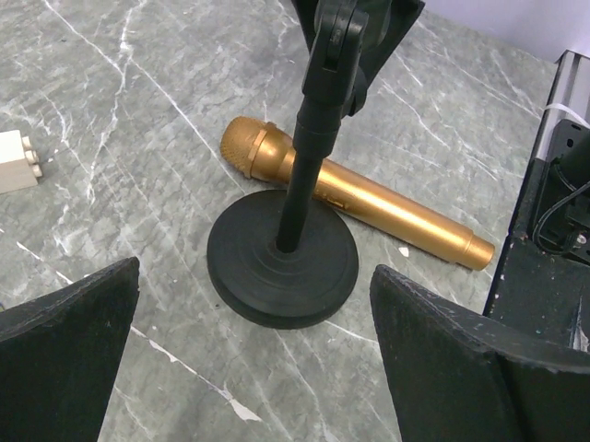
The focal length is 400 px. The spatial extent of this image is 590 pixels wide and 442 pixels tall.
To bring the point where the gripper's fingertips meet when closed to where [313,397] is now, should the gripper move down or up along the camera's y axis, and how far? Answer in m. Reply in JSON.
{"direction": "down", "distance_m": 0.094}

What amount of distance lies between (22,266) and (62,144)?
0.396 feet

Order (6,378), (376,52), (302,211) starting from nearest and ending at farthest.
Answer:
1. (6,378)
2. (302,211)
3. (376,52)

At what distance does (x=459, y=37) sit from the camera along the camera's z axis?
0.567 metres

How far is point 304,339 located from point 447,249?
0.449 feet

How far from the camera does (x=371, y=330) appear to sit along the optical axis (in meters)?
0.288

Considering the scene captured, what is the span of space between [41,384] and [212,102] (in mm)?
352

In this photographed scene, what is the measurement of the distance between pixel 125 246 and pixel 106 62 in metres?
0.231

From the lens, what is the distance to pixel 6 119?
0.338 metres

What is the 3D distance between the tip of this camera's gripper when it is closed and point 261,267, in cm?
13.3

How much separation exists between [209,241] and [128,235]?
0.207 ft

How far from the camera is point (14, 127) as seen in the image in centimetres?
33.4

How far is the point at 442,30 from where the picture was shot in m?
0.570

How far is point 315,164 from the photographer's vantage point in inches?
8.72

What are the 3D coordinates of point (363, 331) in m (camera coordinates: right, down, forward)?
(0.049, 0.079, 0.286)

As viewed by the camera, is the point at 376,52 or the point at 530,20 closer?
the point at 376,52

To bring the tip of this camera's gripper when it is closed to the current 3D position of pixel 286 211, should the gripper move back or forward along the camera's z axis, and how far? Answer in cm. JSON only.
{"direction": "forward", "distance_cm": 11.1}

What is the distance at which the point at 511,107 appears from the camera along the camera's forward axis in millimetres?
488

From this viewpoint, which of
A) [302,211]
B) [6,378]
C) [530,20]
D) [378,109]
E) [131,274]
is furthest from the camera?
[530,20]

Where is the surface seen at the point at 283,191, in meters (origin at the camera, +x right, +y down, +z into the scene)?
(-0.010, -0.024, 0.327)

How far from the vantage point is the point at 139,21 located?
458 mm

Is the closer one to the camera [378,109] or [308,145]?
[308,145]

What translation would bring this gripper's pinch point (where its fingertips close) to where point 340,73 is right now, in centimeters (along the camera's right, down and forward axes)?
(3.5, -8.2, 2.6)

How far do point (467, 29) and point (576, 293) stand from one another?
418 millimetres

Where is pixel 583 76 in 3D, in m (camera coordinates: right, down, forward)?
(0.388, -0.194, 0.558)

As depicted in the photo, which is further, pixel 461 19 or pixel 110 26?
pixel 461 19

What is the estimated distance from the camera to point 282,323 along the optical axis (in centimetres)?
27.0
